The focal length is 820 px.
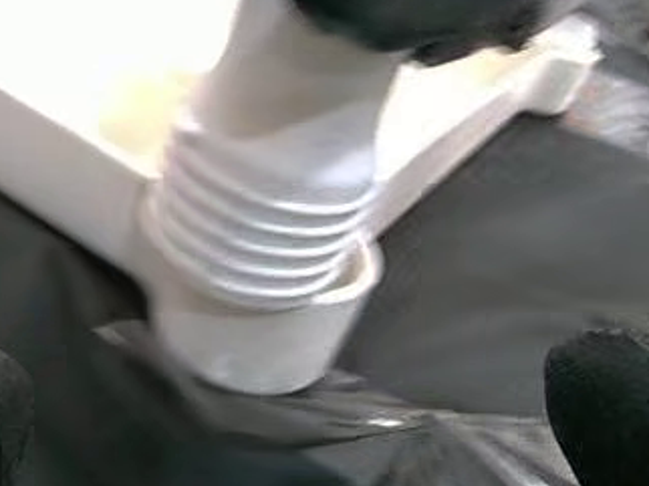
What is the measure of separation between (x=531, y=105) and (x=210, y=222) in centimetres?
35.3

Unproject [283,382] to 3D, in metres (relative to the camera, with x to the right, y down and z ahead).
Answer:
(-0.012, 0.041, 0.242)

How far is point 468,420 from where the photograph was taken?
0.259m

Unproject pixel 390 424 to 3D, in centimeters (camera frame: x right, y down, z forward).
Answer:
(1.9, 5.4, 24.6)

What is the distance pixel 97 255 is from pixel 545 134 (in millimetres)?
306

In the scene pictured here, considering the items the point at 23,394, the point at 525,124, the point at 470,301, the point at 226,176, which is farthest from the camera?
the point at 525,124

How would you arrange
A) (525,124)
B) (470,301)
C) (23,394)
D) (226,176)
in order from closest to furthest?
(23,394), (226,176), (470,301), (525,124)

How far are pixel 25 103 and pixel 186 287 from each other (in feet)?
0.279

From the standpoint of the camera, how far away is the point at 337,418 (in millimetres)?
242

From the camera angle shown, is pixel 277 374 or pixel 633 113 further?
pixel 633 113

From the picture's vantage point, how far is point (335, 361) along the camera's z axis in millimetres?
265

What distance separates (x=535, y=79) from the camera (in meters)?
0.490

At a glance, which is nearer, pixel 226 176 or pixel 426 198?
pixel 226 176

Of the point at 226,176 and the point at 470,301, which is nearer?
the point at 226,176

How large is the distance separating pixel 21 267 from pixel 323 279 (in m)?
0.101

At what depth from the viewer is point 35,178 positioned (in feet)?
0.876

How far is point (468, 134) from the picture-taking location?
1.352 feet

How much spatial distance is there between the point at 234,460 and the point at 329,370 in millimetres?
53

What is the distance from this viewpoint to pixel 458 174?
0.416 metres

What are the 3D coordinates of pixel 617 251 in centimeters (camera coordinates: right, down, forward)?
(13.2, 0.4, 39.0)

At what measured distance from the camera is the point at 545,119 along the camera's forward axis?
510mm

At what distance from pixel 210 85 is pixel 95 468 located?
0.327 feet

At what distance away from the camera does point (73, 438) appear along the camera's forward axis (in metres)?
0.206
